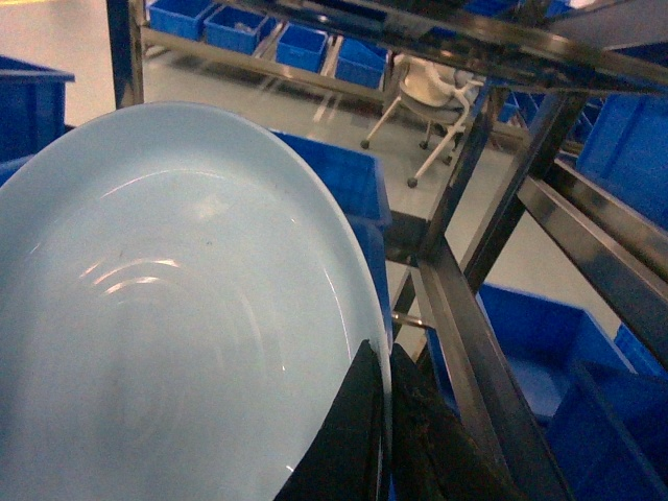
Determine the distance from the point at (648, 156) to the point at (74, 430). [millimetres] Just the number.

836

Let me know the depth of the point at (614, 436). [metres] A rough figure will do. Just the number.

0.52

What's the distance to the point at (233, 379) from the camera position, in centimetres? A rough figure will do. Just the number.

12

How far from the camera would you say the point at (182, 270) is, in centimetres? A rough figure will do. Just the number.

13

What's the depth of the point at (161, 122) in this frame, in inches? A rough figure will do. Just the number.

5

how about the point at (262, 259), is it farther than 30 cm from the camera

No

